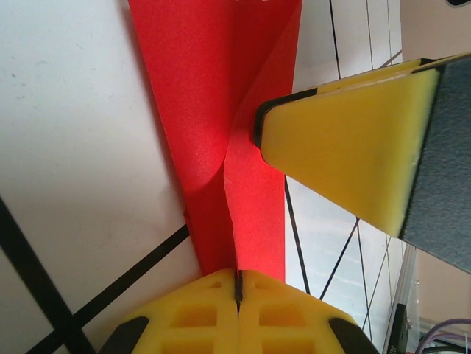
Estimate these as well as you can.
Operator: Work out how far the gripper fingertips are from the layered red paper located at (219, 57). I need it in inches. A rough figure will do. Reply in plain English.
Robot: Close to 3 inches.
